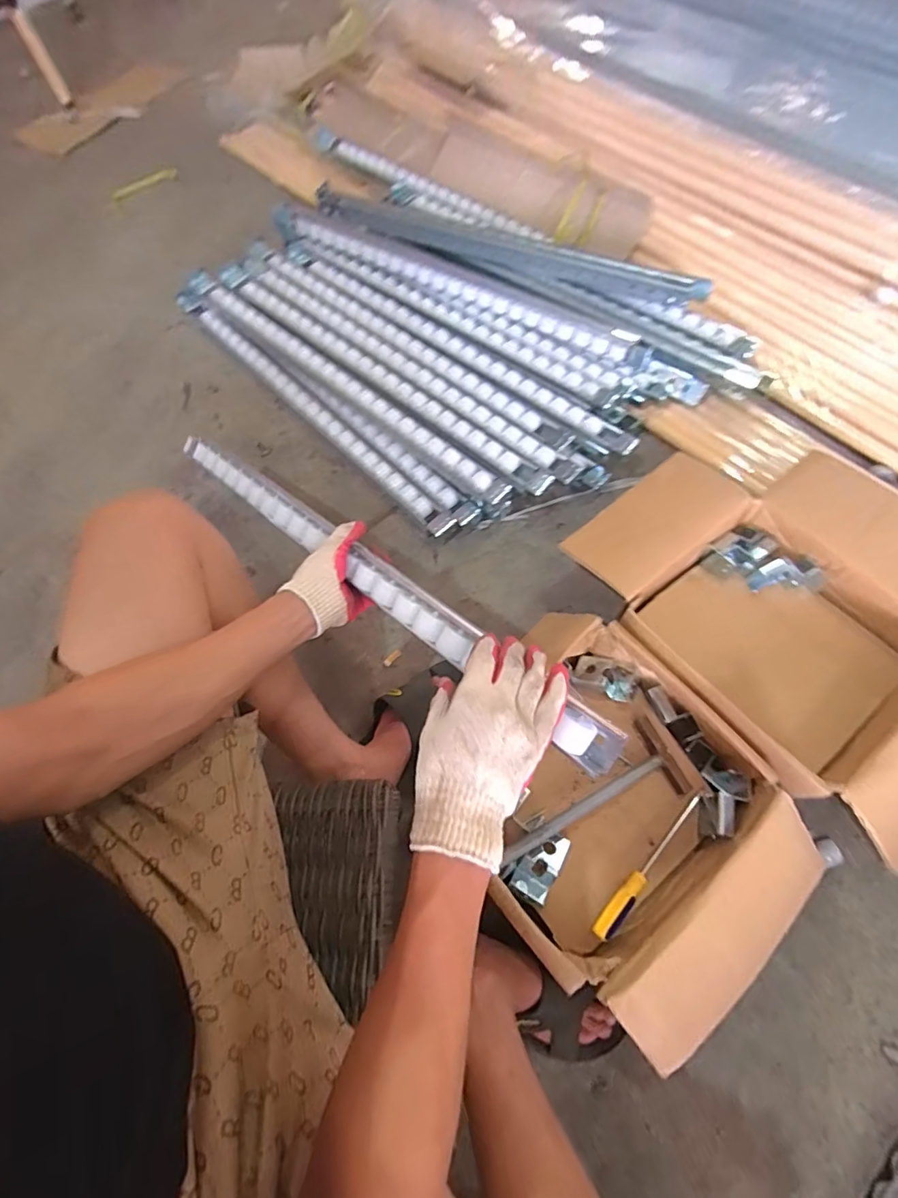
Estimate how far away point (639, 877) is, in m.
0.591
